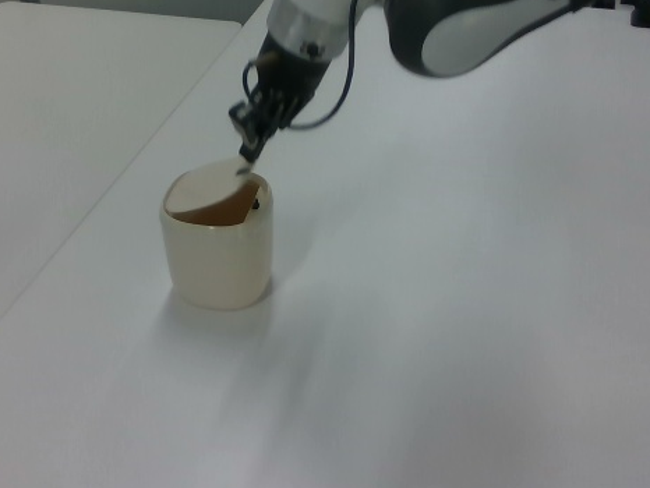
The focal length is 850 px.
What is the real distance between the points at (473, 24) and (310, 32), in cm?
16.3
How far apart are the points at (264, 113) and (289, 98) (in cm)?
3.7
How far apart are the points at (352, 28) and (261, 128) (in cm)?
16.5
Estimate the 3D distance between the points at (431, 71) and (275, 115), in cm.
20.6
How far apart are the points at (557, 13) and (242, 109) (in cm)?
32.3
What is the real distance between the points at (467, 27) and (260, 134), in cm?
29.1
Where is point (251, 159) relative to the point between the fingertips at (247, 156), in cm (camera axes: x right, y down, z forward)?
0.5, 0.4, -1.3
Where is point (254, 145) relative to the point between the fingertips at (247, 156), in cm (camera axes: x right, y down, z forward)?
0.7, -1.1, -2.8
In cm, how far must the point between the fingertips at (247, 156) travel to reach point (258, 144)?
3.4
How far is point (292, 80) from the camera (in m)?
0.877
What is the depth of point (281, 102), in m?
0.917
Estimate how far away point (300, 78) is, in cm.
87.5
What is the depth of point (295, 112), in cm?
97.8
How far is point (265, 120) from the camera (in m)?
0.945
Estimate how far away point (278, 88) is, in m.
0.888
